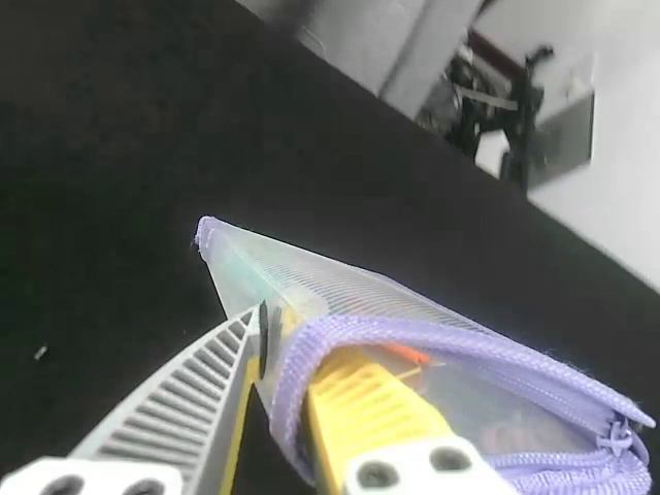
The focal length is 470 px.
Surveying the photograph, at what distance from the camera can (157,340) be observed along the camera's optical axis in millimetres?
309

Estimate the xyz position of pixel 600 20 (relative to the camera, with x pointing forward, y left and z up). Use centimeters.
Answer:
(136.6, -82.8, 64.4)

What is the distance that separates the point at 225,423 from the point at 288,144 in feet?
1.09

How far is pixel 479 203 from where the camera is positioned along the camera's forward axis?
0.47 metres

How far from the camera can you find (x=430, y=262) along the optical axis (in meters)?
0.42

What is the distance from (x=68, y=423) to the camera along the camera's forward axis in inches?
10.81

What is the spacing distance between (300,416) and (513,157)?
141.8cm

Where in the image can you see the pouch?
(413, 321)

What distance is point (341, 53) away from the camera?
0.62 meters

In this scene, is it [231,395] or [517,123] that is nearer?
[231,395]

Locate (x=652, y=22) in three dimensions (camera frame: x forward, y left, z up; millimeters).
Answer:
(1173, -847, 553)

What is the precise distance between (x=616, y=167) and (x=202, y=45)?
1.02 metres

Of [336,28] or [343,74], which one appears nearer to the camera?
[343,74]

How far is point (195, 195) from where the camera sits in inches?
13.89

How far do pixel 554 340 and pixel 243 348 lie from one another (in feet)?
1.40

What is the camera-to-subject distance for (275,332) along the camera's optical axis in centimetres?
13.2

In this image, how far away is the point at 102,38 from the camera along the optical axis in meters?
0.36

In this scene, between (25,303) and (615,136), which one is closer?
(25,303)
